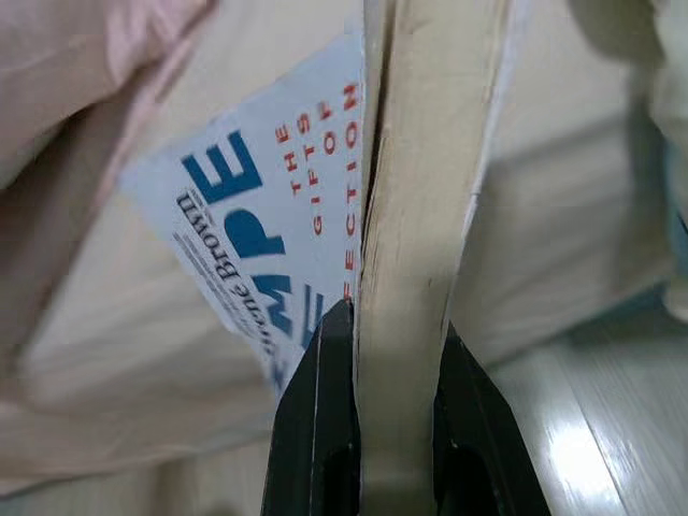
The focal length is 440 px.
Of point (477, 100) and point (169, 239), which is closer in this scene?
point (477, 100)

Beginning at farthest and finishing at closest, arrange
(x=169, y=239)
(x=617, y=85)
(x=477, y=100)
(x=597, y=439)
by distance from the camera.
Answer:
(x=597, y=439) → (x=169, y=239) → (x=617, y=85) → (x=477, y=100)

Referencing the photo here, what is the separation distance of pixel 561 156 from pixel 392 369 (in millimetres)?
172

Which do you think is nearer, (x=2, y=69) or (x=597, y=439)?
(x=2, y=69)

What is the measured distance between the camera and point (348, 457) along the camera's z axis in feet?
0.206

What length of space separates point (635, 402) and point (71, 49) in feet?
1.969

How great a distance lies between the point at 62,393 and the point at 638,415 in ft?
1.831

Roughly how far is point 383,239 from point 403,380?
0.023m

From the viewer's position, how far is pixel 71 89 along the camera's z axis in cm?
23.7

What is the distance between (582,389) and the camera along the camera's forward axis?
0.502 m

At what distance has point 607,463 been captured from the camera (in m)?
0.469

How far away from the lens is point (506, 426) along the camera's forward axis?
0.066 meters

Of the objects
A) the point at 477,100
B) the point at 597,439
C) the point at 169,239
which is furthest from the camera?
the point at 597,439

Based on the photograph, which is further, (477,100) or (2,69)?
(2,69)

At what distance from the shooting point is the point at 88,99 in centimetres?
24.4

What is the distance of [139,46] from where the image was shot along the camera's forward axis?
243mm

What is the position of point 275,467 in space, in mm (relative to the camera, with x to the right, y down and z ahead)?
(-10, 31, 62)

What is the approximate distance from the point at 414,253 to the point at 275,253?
0.123 metres

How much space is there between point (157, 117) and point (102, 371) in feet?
0.579

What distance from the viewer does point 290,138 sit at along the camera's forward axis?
0.544 ft

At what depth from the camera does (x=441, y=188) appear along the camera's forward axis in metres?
0.063

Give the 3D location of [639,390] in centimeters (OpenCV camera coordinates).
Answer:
(33.1, 15.5, 48.2)

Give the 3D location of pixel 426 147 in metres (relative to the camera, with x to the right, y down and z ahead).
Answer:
(0.012, -0.015, 0.062)
